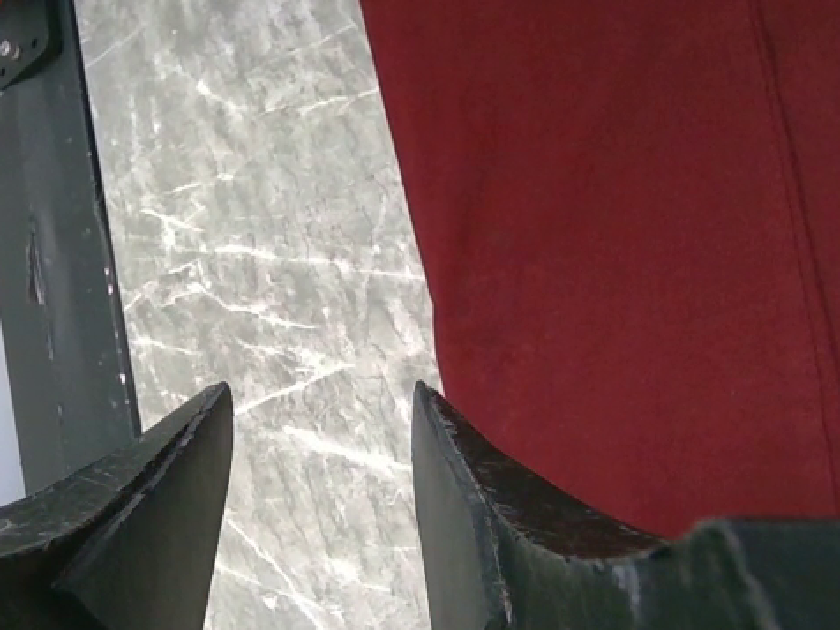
1. Would a gripper starting at the right edge of the image have less or more risk of hitting the black base rail at (50, 251) than one at the left edge?
(A) more (B) less
B
2. If a hand at the photo's centre retreats from the black base rail at (50, 251), does it go right or left?
(A) left (B) right
B
3. A puck slides from the t-shirt at (613, 163) horizontally toward the right border of the image. Will it go over the image's central vertical line?
(A) no (B) yes
A
